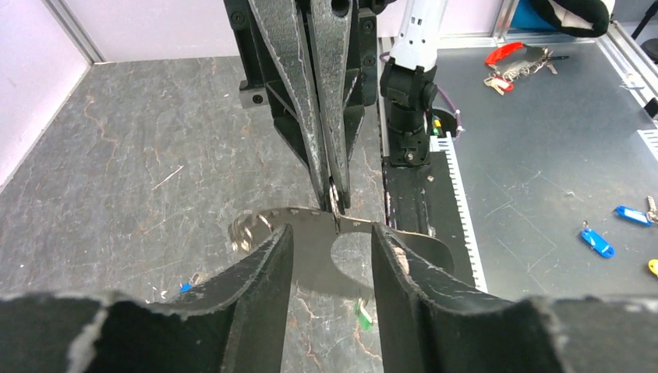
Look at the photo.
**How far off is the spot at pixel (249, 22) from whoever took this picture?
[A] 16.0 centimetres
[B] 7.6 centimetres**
[A] 16.0 centimetres

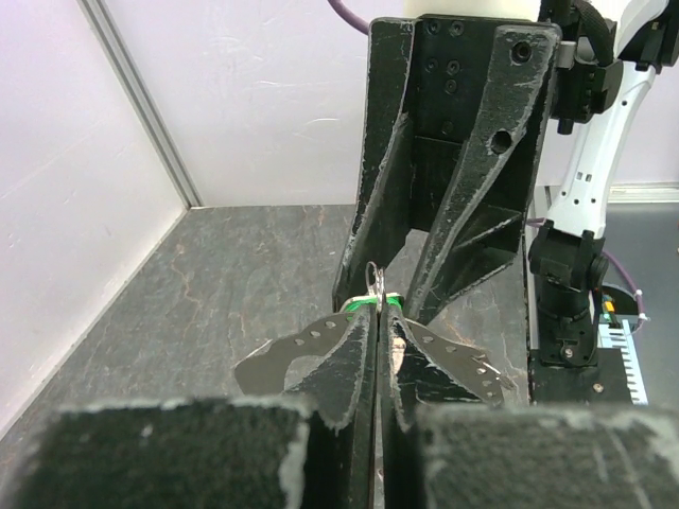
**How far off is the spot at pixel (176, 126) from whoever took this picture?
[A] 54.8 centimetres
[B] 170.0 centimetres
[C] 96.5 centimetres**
[C] 96.5 centimetres

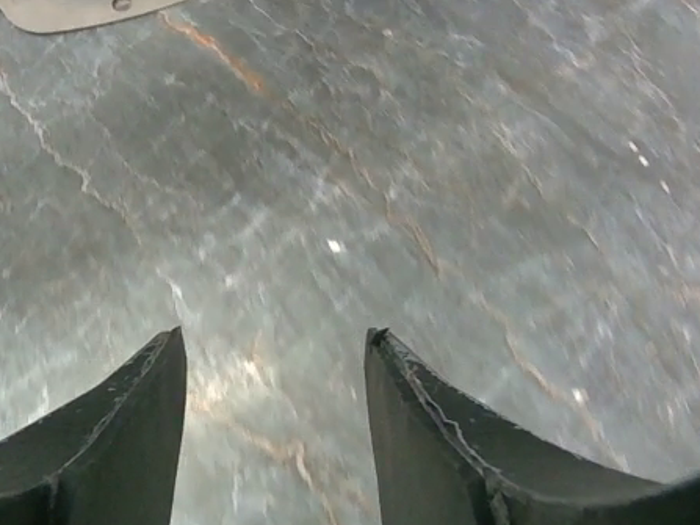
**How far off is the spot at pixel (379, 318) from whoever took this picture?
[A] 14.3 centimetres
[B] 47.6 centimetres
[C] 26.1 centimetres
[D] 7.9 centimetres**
[C] 26.1 centimetres

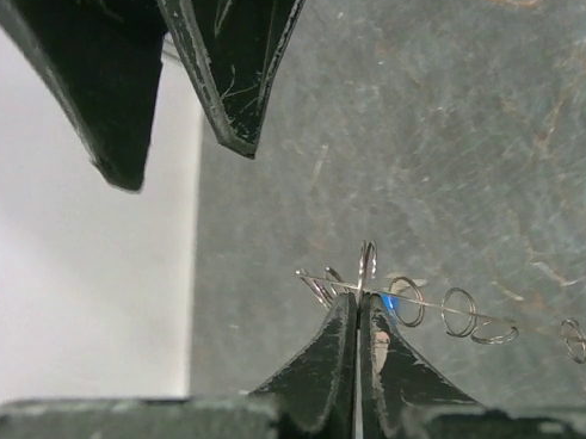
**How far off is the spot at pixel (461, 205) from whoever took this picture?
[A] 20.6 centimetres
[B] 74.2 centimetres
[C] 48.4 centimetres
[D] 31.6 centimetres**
[C] 48.4 centimetres

